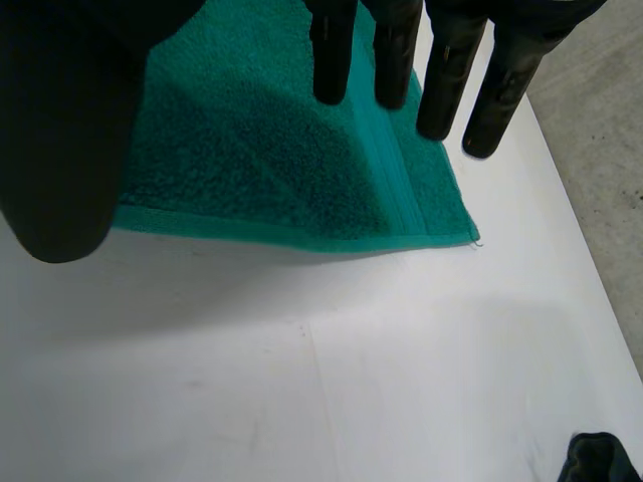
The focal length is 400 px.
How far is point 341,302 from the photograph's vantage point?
176mm

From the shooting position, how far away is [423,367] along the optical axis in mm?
200

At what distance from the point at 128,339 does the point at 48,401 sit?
2.3cm

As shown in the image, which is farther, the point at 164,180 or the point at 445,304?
the point at 445,304

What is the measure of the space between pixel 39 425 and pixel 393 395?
134 millimetres

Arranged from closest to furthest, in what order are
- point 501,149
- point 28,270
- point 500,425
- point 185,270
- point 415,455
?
point 28,270
point 185,270
point 415,455
point 500,425
point 501,149

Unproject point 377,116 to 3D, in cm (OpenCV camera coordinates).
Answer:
(3.8, -7.7, 25.1)

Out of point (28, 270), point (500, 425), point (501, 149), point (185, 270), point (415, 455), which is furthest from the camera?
point (501, 149)

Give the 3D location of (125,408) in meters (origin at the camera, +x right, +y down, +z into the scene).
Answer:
(-0.053, 0.047, 0.107)

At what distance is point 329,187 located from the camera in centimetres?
18.0

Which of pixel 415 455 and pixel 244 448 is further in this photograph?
pixel 415 455

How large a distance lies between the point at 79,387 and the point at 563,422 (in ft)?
1.061

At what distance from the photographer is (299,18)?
0.224m

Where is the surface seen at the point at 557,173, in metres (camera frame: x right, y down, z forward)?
(0.346, -0.093, 0.568)

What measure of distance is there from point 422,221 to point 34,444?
21.2cm

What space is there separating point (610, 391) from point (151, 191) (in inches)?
18.59

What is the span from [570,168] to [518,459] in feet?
1.572

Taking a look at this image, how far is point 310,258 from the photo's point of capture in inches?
6.79

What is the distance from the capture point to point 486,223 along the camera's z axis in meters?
0.317

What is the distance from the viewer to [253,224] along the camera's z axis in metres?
0.157

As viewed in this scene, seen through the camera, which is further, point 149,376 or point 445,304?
point 445,304

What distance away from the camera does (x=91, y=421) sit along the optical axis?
101mm

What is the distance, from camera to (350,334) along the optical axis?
17.3cm
